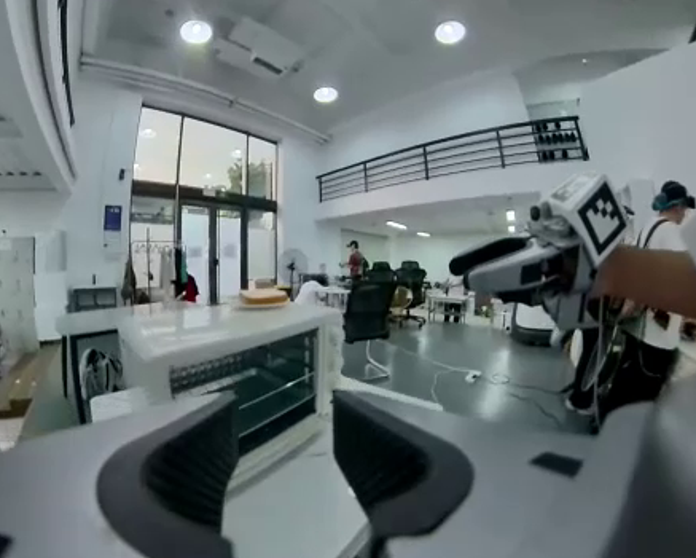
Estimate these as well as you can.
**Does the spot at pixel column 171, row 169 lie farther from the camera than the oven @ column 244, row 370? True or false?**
true

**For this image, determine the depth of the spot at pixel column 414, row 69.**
~4.42 m

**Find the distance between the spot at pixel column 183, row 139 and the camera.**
~3.75 m

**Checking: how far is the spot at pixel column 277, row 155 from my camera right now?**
~5.63 m

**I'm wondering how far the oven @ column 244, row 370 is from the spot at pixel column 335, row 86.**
~6.58 m

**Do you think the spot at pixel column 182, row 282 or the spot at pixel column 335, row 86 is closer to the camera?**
the spot at pixel column 182, row 282

